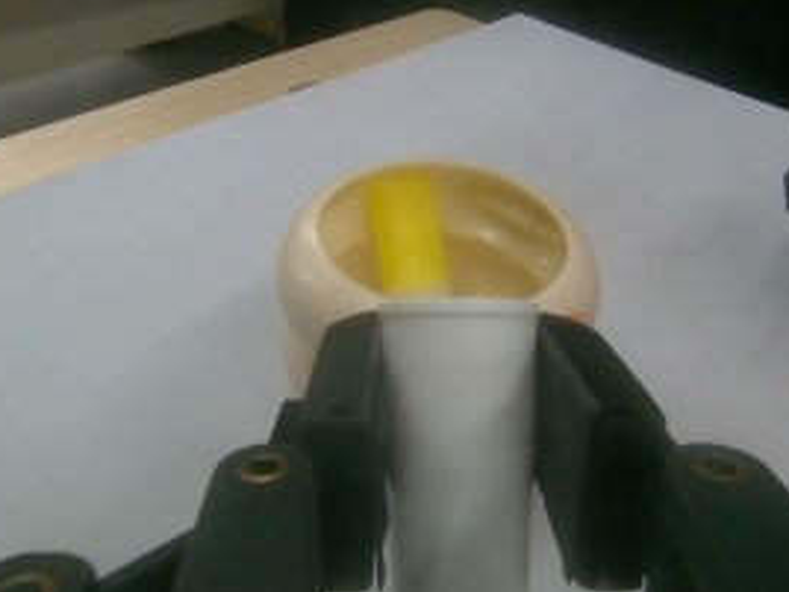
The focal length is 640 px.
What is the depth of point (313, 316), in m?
0.181
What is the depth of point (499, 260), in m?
0.240
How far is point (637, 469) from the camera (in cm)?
7.4
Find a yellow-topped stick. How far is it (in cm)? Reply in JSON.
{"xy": [404, 222], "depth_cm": 22.5}
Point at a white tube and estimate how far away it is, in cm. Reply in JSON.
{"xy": [457, 343], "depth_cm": 9.0}
